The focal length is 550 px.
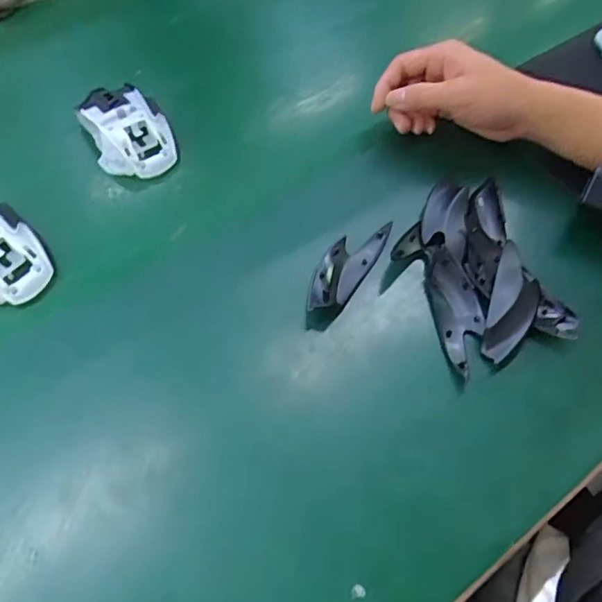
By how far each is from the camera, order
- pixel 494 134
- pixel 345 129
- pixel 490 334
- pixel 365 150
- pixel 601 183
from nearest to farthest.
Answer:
pixel 490 334 < pixel 601 183 < pixel 494 134 < pixel 365 150 < pixel 345 129

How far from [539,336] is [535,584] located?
181 mm

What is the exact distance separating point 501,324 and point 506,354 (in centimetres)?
2.1

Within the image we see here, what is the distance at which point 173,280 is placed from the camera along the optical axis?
1.574ft

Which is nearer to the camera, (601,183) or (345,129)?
(601,183)

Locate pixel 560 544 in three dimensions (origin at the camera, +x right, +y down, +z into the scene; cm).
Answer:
(19.0, 17.8, 40.0)

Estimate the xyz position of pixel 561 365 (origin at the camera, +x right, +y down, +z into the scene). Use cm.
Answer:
(18.3, 4.6, 38.5)

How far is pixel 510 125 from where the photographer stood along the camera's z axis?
1.523 feet

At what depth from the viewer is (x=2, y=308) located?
38.7cm

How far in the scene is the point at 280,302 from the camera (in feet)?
1.700

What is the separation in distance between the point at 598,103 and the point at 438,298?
0.652 feet

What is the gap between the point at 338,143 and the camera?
1197 millimetres

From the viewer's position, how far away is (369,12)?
0.638 meters

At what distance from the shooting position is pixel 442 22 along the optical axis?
750 mm

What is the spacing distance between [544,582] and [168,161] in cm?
43.9

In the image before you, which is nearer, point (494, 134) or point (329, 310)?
point (329, 310)

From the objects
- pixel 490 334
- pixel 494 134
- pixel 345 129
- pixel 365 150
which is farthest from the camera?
pixel 345 129

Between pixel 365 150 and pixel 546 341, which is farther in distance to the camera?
pixel 365 150

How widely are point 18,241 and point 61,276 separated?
0.130 feet

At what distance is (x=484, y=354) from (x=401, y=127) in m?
0.221

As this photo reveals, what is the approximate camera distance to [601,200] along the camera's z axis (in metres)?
0.418

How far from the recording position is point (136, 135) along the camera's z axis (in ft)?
1.521

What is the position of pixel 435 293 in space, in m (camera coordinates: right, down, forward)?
(0.099, -0.005, 0.403)
